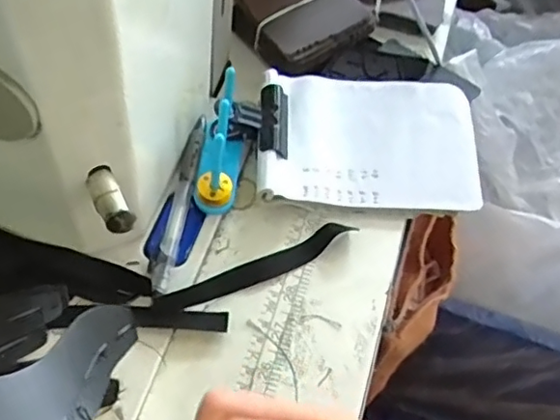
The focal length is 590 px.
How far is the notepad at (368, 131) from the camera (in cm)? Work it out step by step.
Endpoints: (258, 137), (477, 155)
Actual span ≈ 14.9 cm
Apparent span = √((477 - 258)² + (155 - 137)²) = 220 px
Depth = focal length × actual span / apparent span = 590 × 14.9 / 220 = 40.0 cm
